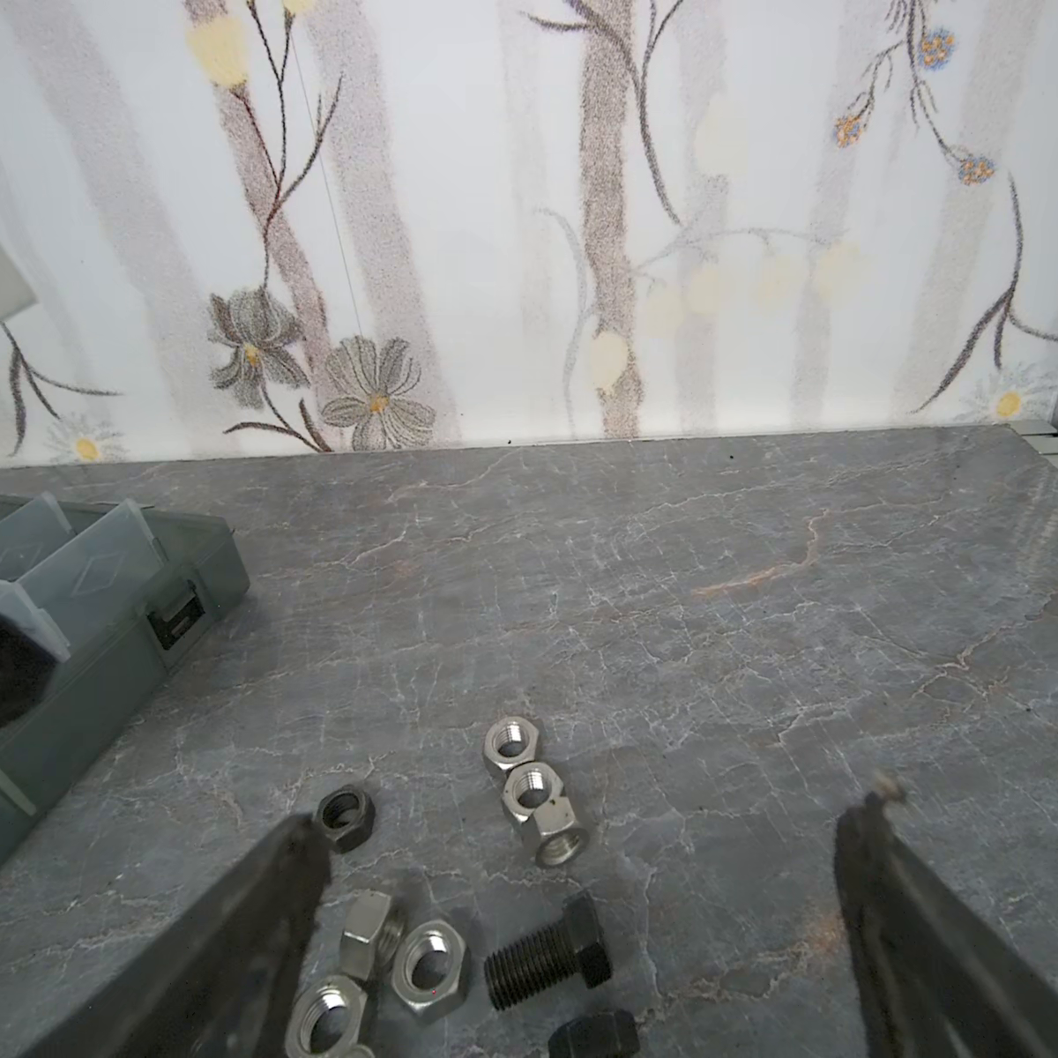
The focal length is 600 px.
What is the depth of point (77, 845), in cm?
26.3
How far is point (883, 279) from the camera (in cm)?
46.4
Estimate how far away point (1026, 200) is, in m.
0.437
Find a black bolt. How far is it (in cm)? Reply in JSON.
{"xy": [564, 949], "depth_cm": 20.0}
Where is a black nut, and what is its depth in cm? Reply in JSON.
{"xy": [347, 806], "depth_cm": 26.3}
